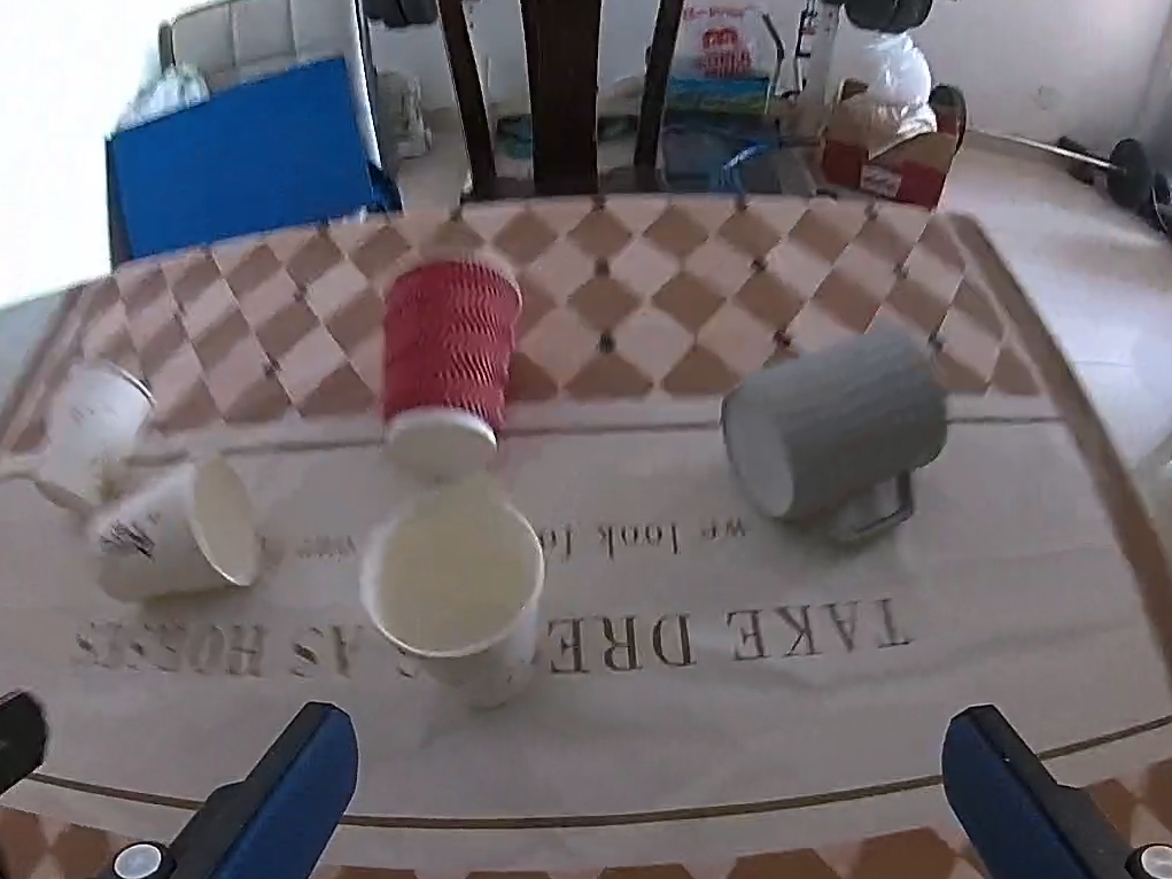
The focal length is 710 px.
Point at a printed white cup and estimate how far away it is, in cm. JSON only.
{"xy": [178, 530], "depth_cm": 31.0}
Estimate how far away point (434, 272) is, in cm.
39.0
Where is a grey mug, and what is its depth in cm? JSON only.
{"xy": [832, 427], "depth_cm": 34.5}
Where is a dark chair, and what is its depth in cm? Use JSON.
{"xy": [565, 37], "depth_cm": 101.4}
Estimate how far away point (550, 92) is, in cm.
108.5
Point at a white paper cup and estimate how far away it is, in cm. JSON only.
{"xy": [456, 590], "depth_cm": 29.3}
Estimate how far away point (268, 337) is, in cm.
47.9
